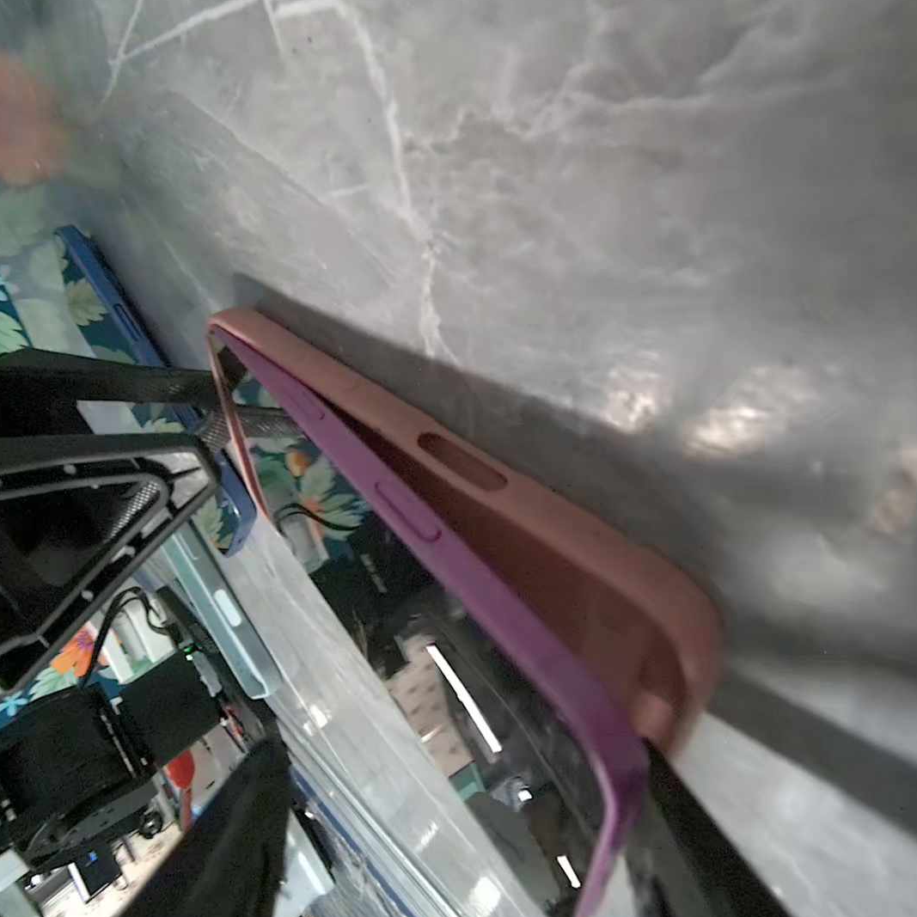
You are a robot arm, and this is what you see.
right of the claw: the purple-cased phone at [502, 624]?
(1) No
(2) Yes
2
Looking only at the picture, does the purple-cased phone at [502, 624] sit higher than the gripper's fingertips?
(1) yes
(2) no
1
